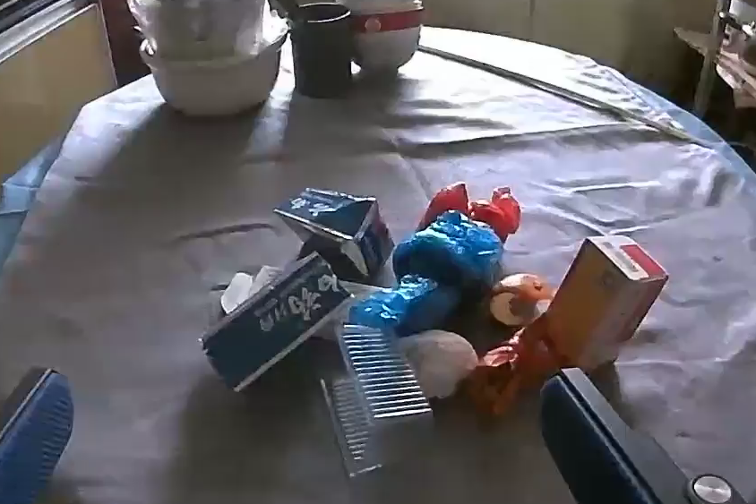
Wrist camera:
<question>The dark cup at (321,35) width (cm)? Leave out the unit.</question>
<answer>7.3</answer>
<question>Along the viewing direction, how far away is the dark cup at (321,35) (cm)? Leave out the unit.</question>
<answer>64.8</answer>
<question>Say how far the dark cup at (321,35) is from the bowl at (216,87). Report lengths in cm. Leave out the unit.</question>
<answer>14.5</answer>
